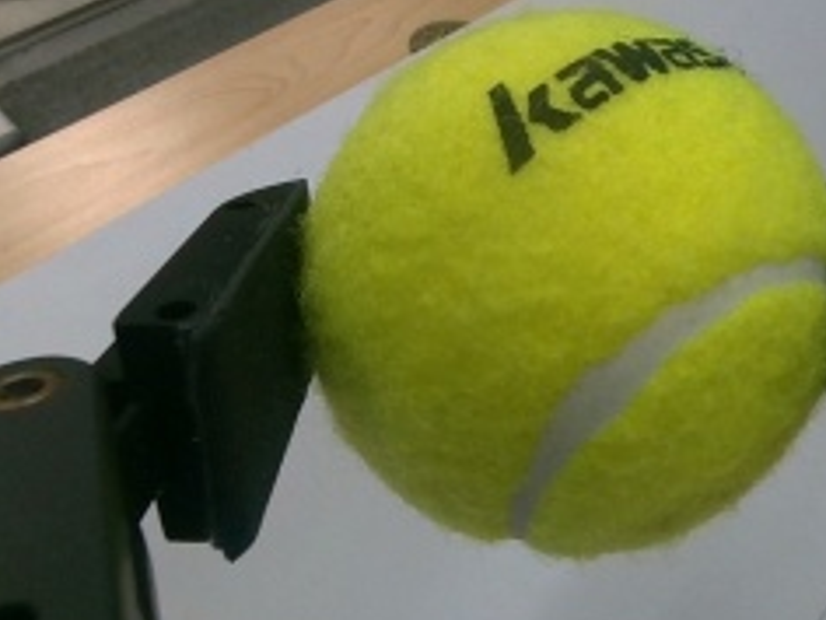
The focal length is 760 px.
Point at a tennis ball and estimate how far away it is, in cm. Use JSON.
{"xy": [572, 222], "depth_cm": 6.2}
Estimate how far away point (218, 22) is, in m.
1.630
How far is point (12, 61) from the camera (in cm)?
151.6
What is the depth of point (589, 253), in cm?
6.2
